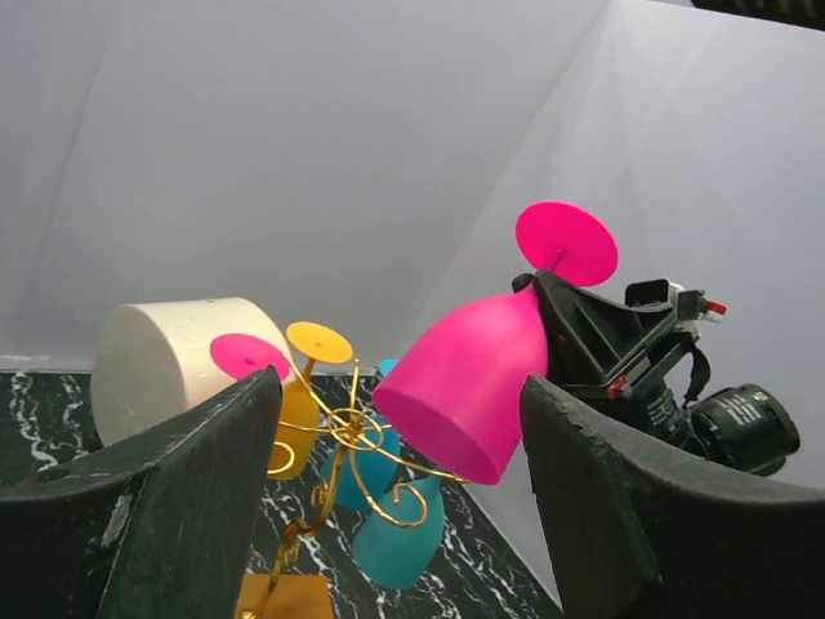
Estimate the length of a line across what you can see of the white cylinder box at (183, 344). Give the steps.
Real size ≈ 25.5 cm
Endpoints: (90, 388), (260, 309)
Size in pixels = √((260 - 90)² + (388 - 309)²) = 187 px
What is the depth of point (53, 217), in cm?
69.6
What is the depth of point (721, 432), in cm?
35.0
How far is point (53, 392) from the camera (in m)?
0.75
